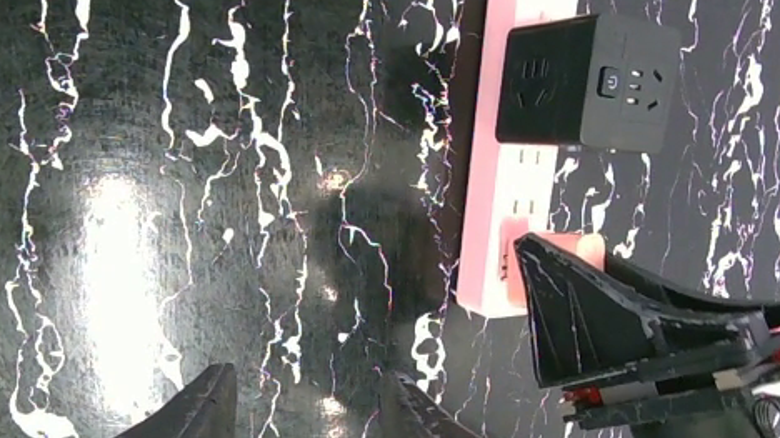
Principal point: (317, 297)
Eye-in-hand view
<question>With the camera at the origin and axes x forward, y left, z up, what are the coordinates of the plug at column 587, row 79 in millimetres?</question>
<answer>(292, -122, 99)</answer>
